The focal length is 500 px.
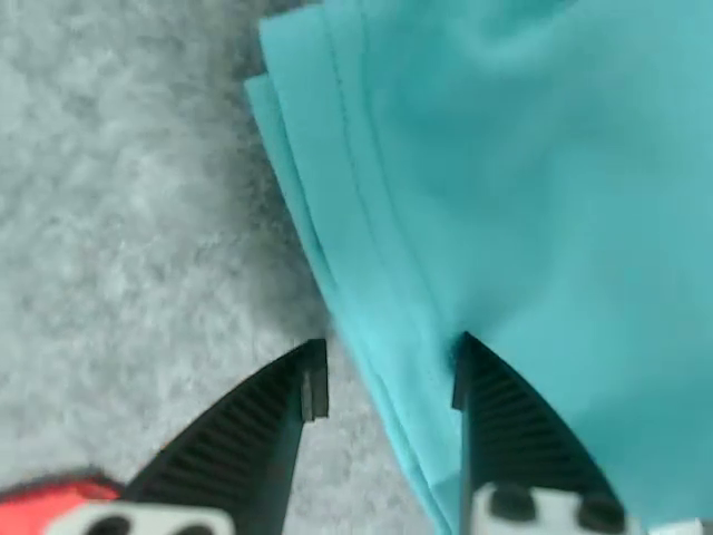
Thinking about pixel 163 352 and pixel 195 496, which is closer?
pixel 195 496

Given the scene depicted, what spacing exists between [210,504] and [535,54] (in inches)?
3.98

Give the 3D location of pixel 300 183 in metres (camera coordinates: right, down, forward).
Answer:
(-0.012, -0.019, 0.112)

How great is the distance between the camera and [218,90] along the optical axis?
0.344ft

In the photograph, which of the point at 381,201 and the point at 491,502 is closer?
the point at 491,502

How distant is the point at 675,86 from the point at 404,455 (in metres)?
0.113

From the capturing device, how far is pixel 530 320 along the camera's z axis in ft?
0.397

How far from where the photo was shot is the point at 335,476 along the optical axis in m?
0.151

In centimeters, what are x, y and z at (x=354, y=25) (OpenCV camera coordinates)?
(0.0, -4.7, 9.7)

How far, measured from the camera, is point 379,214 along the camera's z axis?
0.361 feet

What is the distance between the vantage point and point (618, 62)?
10.3cm

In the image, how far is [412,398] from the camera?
0.131 m

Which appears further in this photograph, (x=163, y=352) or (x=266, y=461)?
(x=163, y=352)

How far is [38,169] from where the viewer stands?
0.360 ft

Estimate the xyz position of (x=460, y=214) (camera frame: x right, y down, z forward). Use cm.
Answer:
(2.3, -1.2, 11.2)

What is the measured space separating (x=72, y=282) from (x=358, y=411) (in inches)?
3.15

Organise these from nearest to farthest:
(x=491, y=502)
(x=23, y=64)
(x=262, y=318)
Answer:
(x=491, y=502) → (x=23, y=64) → (x=262, y=318)

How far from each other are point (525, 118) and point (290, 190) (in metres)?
0.053

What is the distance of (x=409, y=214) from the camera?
0.111m

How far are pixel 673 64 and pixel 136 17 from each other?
110 mm

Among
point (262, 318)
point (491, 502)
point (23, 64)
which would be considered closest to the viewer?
point (491, 502)

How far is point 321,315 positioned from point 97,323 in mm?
55

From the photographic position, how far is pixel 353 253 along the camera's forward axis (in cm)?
11.3
